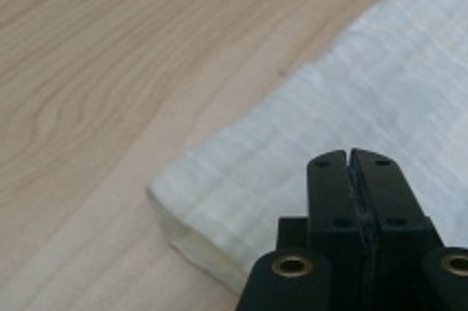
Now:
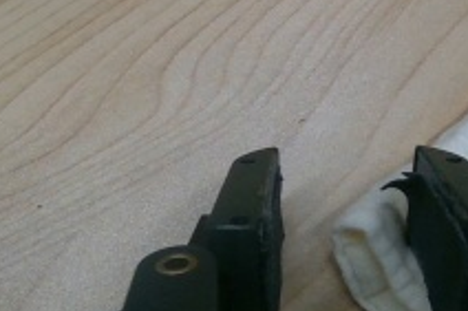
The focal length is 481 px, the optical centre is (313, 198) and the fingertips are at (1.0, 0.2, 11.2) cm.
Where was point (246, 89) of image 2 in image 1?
[95, 121]
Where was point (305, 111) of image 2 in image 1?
[136, 131]
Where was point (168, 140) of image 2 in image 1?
[41, 159]
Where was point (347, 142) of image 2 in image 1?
[165, 146]
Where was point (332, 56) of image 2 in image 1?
[156, 94]
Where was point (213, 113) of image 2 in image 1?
[73, 138]
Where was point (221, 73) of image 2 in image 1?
[79, 113]
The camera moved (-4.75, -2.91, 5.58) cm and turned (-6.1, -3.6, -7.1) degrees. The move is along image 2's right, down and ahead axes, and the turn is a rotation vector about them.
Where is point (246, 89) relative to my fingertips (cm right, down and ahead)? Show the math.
Match in image 1: (95, 121)
Lens distortion: small
Without the rotation = (95, 121) rotated by (6.1, 3.6, 7.1) degrees = (140, 45)
Shift in x = 140 − 246 = -106 px
Pixels from centre = 140 − 313 = -173 px
Depth = (focal length × move right − pixels from centre × move ahead) / shift = (481 × (-4.75) − (-173) × 5.58) / (-106) = (-2284.75 − (-965.34)) / (-106) = -1319.41 / (-106) = 12.4 cm
Right of the camera = (x − centre x) × depth / focal length = (246 − 313) × 12.4 / 481 = -1.7 cm
Down from the camera = (y − centre y) × depth / focal length = (89 − 198) × 12.4 / 481 = -2.8 cm
From the fingertips = (right, down, depth) − fingertips = (-1.7, -2.8, 12.4) − (1.0, 0.2, 11.2) = (-2.7, -3.0, 1.2) cm
If I closed now, would that point be between the fingertips? no
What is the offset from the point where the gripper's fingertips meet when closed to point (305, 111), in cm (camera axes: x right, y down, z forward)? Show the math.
Match in image 1: (136, 131)
Lens distortion: small
Without the rotation = (136, 131) rotated by (6.1, 3.6, 7.1) degrees = (179, 60)
Shift in x = 179 − 305 = -126 px
Pixels from centre = 179 − 313 = -134 px
Depth = (focal length × move right − pixels from centre × move ahead) / shift = (481 × (-4.75) − (-134) × 5.58) / (-126) = (-2284.75 − (-747.72)) / (-126) = -1537.03 / (-126) = 12.2 cm
Right of the camera = (x − centre x) × depth / focal length = (305 − 313) × 12.2 / 481 = -0.2 cm
Down from the camera = (y − centre y) × depth / focal length = (111 − 198) × 12.2 / 481 = -2.2 cm
From the fingertips = (right, down, depth) − fingertips = (-0.2, -2.2, 12.2) − (1.0, 0.2, 11.2) = (-1.2, -2.4, 1.0) cm
If I closed now, would that point be between the fingertips? no
